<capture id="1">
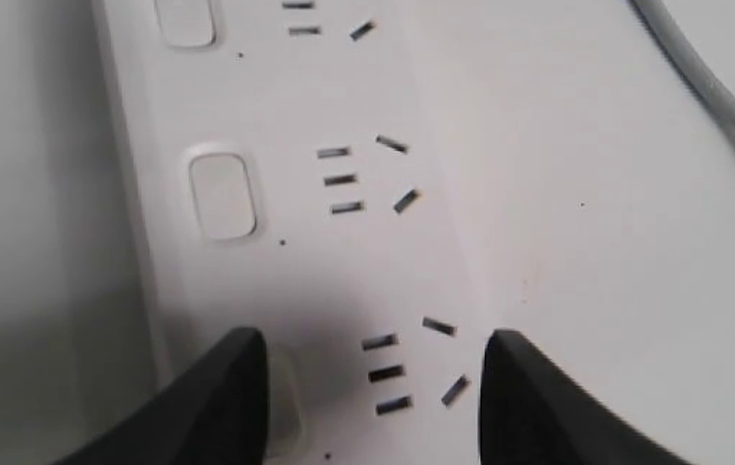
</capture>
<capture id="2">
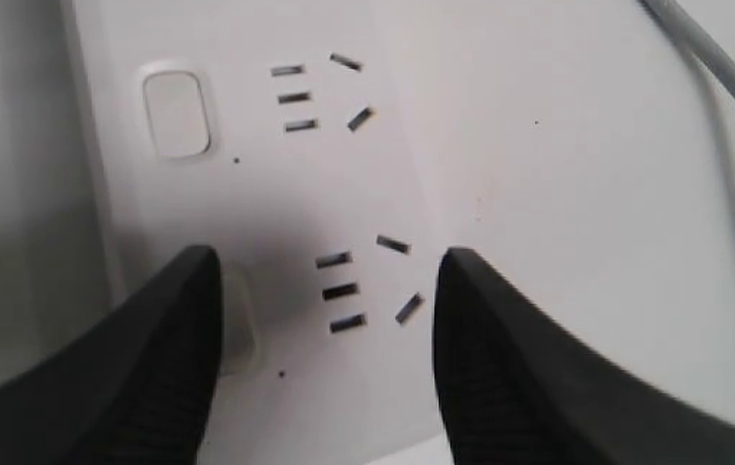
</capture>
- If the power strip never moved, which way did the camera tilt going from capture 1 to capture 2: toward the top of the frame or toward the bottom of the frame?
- Toward the bottom of the frame
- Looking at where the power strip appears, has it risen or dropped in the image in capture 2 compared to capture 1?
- Risen
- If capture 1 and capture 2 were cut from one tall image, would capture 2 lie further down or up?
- Down
